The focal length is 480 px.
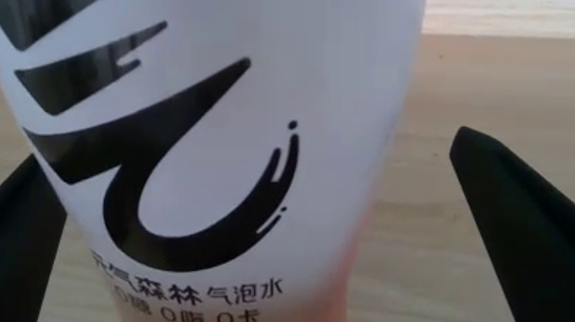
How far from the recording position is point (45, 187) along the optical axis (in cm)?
9.2

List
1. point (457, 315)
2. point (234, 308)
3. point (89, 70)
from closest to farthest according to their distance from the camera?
point (89, 70), point (234, 308), point (457, 315)

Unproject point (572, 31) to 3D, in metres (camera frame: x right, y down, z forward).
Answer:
(0.219, -0.100, 0.393)

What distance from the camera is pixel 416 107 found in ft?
1.052

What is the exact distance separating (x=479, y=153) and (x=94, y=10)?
93mm

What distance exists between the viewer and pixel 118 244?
6.8 centimetres

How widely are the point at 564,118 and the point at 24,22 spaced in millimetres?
323

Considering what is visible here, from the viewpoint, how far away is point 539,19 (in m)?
0.389

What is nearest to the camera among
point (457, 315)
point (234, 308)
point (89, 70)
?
point (89, 70)

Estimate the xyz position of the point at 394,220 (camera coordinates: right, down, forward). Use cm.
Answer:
(5.0, 2.9, 23.4)

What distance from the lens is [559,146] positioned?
28.7 cm

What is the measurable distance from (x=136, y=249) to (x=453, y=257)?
176 mm

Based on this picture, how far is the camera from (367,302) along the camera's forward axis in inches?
7.76

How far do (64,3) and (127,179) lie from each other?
0.023 m

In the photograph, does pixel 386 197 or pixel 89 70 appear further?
pixel 386 197

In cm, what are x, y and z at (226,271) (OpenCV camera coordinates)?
(-0.9, 1.6, 6.9)

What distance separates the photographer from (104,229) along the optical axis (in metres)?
0.067

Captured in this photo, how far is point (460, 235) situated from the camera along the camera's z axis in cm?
22.5

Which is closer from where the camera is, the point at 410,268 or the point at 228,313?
the point at 228,313

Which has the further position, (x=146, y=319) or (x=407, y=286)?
(x=407, y=286)

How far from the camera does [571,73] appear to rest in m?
0.353

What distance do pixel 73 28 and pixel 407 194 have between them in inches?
8.58
